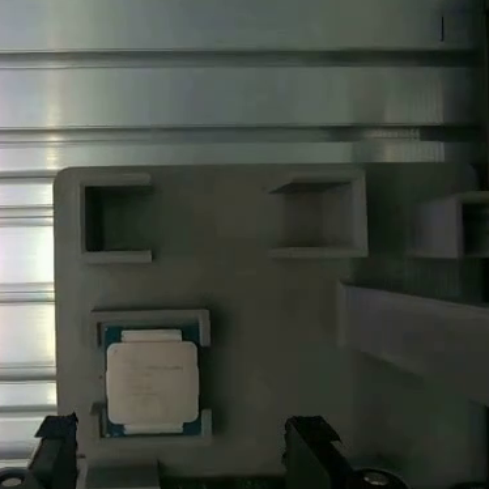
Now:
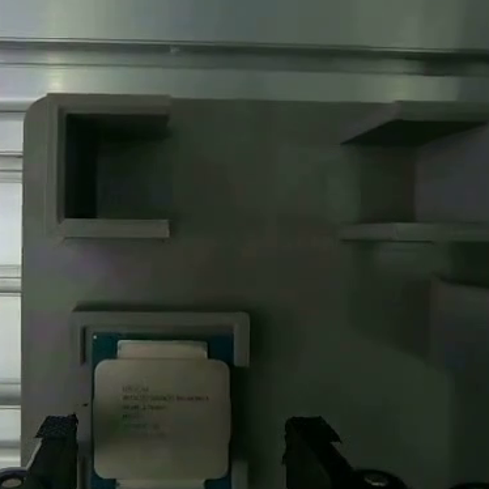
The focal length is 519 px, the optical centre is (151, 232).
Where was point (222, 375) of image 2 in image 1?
[192, 352]
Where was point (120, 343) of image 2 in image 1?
[123, 332]
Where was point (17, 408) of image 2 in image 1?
[54, 382]
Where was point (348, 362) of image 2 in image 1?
[280, 342]
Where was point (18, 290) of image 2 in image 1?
[53, 300]
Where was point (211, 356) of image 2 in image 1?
[184, 339]
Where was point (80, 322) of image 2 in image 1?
[96, 319]
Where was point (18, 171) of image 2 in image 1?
[50, 218]
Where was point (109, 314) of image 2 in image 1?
[115, 313]
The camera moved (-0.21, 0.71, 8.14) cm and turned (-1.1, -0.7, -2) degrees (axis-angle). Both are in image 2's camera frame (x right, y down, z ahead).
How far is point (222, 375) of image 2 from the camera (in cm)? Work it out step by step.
In image 1: (192, 352)
Lens distortion: small
Without the rotation = (192, 352) rotated by (1.1, 0.7, 2) degrees = (194, 343)
Disparity in y = 343 − 375 = -32 px
Pixels from centre = 343 − 232 = 111 px
Depth = (focal length × move down − pixels from centre × move ahead) ÷ disparity = (519 × 0.71 − 111 × 8.14) ÷ (-32) = (368.49 − 903.54) ÷ (-32) = -535.05 ÷ (-32) = 16.7 cm
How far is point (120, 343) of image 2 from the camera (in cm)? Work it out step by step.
In image 1: (123, 332)
Lens distortion: small
Without the rotation = (123, 332) rotated by (1.1, 0.7, 2) degrees = (126, 321)
Disparity in y = 321 − 343 = -22 px
Pixels from centre = 321 − 232 = 89 px
Depth = (focal length × move down − pixels from centre × move ahead) ÷ disparity = (519 × 0.71 − 89 × 8.14) ÷ (-22) = (368.49 − 724.46) ÷ (-22) = -355.97 ÷ (-22) = 16.2 cm
